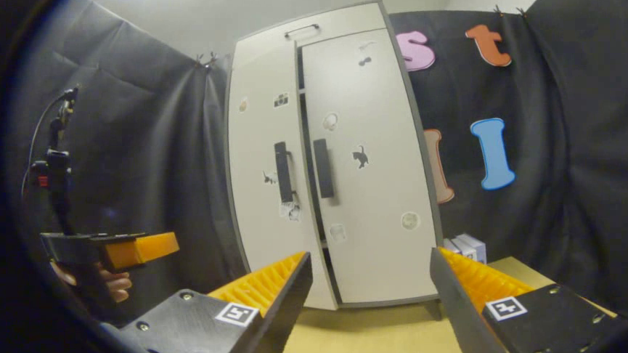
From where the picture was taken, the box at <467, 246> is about 49.2 centimetres away.
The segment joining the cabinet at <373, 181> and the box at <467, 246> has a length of 33.2 centimetres.
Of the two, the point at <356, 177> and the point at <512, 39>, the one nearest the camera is the point at <356, 177>.
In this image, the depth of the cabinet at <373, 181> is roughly 51.7 centimetres.
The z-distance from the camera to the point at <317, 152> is 56.0 centimetres.
